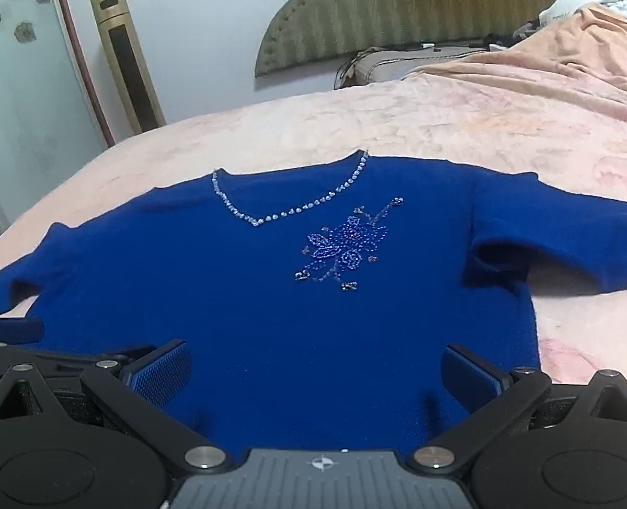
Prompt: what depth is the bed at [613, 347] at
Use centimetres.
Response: 16 centimetres

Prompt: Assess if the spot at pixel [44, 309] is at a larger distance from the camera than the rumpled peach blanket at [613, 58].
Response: nope

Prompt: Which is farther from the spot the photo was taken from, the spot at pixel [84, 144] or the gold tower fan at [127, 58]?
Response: the spot at pixel [84, 144]

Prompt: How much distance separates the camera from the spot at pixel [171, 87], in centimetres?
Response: 147 centimetres

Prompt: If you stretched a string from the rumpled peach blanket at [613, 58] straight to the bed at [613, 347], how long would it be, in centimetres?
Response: 64 centimetres

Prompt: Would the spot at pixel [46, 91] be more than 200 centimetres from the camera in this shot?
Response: nope

